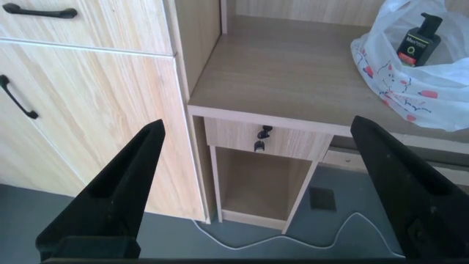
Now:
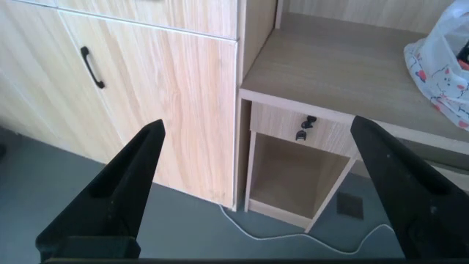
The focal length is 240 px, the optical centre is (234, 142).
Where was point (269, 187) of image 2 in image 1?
[240, 194]
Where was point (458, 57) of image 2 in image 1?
[399, 51]
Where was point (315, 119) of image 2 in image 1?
[271, 128]
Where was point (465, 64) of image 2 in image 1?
[407, 57]
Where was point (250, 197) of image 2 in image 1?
[223, 208]
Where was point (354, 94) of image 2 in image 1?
[306, 97]
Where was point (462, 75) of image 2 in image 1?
[403, 71]
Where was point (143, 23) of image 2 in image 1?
[66, 45]
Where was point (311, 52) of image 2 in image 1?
[260, 56]
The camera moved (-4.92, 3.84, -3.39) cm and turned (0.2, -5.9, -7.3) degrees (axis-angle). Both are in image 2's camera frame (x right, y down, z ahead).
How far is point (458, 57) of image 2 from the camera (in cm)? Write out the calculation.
In image 1: (399, 51)
Lens distortion: small
Corrected for the turn = (399, 51) rotated by (-0.2, 5.9, 7.3) degrees = (450, 69)
Parallax in y = 69 - 57 = 12 px
Pixels from centre = 69 - 142 = -73 px
Depth = (focal length · move down - pixels from centre · move ahead) / parallax = (240 · 3.84 - (-73) · (-3.39)) / 12 = (921.6 - 247.47) / 12 = 674.13 / 12 = 56.2 cm
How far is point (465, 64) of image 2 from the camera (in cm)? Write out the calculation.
In image 1: (407, 57)
Lens distortion: small
Corrected for the turn = (407, 57) rotated by (-0.2, 5.9, 7.3) degrees = (458, 77)
Parallax in y = 77 - 64 = 13 px
Pixels from centre = 77 - 142 = -65 px
Depth = (focal length · move down - pixels from centre · move ahead) / parallax = (240 · 3.84 - (-65) · (-3.39)) / 13 = (921.6 - 220.35) / 13 = 701.25 / 13 = 53.9 cm
